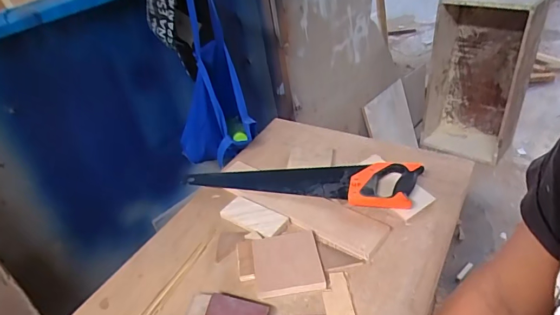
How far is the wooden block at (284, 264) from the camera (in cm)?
72.3
